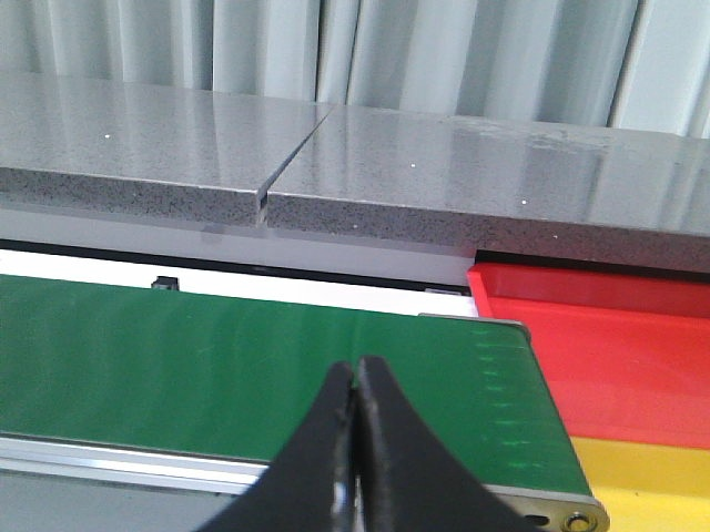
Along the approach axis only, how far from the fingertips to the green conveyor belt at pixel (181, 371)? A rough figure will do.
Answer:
I'd say 17 cm.
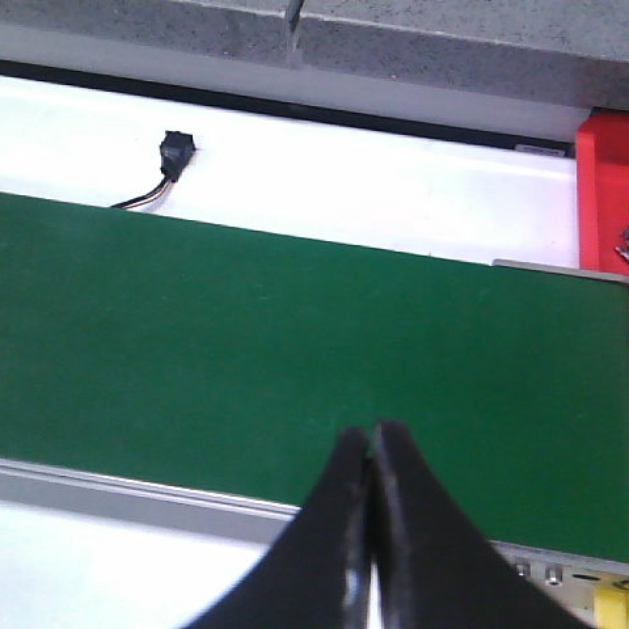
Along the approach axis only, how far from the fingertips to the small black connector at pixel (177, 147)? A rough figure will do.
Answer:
I'd say 39 cm.
